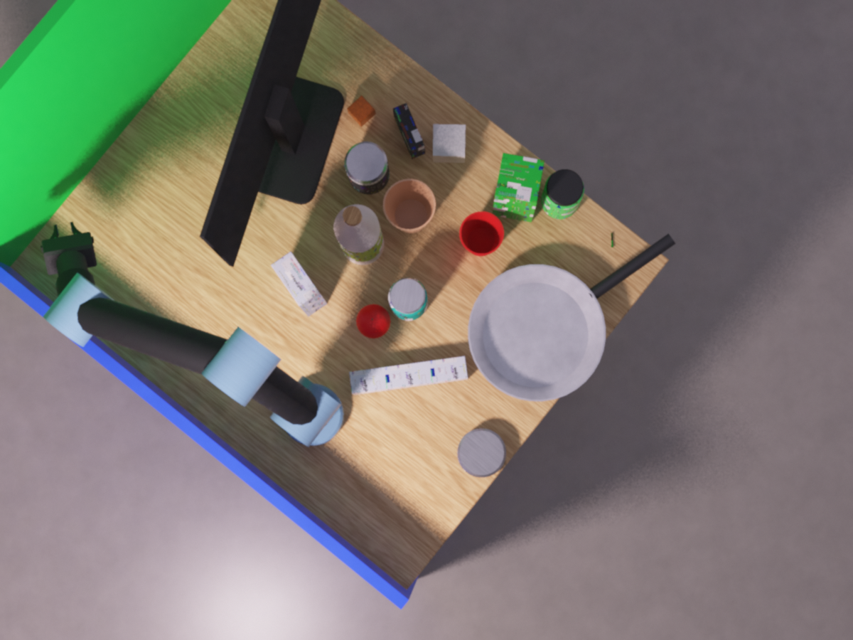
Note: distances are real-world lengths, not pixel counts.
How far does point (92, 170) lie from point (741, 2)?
154.4 cm

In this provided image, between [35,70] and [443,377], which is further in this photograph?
[443,377]

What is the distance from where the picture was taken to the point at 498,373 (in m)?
2.81

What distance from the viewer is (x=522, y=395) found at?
9.110ft

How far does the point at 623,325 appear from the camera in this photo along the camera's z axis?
3499 mm

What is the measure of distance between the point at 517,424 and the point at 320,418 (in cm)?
37.7

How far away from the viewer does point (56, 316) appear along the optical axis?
2536 millimetres

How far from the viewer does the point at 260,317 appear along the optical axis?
9.308 feet

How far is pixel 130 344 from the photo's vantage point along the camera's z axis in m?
2.48

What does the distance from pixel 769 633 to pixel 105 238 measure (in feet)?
5.39

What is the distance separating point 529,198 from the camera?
2.65 m

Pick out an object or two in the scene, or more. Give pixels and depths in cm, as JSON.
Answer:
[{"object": "monitor", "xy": [274, 132], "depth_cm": 270.4}, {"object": "box", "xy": [298, 284], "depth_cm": 267.2}]

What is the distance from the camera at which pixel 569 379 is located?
280.1 centimetres

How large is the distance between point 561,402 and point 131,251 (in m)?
1.08

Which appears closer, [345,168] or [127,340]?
[127,340]

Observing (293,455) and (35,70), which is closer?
(35,70)

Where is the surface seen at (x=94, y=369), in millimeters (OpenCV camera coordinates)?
(-729, 109, 3510)

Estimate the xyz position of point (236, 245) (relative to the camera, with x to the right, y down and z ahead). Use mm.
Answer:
(-322, -126, 2708)
